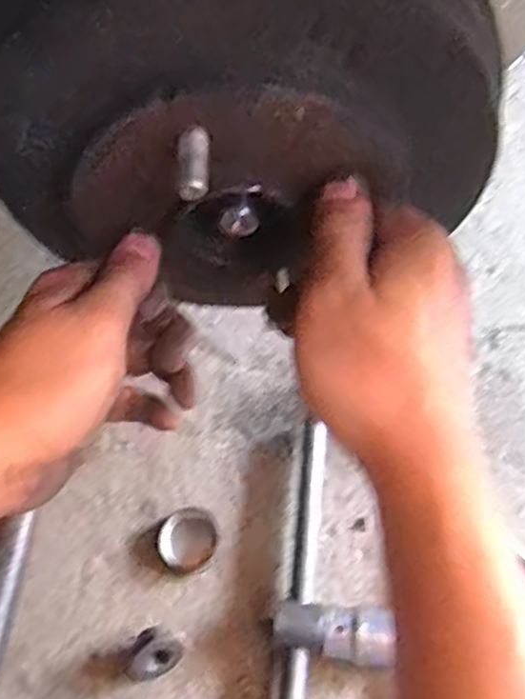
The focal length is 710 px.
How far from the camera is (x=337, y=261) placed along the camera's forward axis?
0.258m

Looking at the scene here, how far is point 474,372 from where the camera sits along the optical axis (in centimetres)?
67.0

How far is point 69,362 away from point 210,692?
38.5 centimetres

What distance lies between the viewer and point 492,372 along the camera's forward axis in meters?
0.668

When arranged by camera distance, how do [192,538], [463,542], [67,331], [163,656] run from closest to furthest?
1. [463,542]
2. [67,331]
3. [163,656]
4. [192,538]

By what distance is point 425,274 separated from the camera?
25.6cm

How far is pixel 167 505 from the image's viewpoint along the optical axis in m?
0.618

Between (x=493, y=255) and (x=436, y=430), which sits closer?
(x=436, y=430)

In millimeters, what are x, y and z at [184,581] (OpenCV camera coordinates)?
(-65, 192, 591)

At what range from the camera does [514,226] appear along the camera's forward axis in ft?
2.430

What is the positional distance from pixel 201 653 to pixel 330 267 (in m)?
0.412

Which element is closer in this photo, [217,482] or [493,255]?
[217,482]

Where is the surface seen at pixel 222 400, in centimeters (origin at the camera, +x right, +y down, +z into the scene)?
(-3.7, 4.7, 65.6)

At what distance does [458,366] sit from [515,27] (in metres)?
0.750

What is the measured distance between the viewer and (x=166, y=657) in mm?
540

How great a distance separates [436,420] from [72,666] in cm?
43.7

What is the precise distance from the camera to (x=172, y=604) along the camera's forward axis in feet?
1.908

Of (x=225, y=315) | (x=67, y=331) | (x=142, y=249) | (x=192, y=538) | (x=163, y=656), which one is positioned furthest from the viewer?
(x=225, y=315)

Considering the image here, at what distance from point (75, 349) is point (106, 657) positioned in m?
0.387

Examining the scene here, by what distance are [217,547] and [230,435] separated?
0.098 m

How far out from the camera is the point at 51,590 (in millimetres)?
583

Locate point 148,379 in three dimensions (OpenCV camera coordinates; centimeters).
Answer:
(-5.7, 1.5, 35.7)
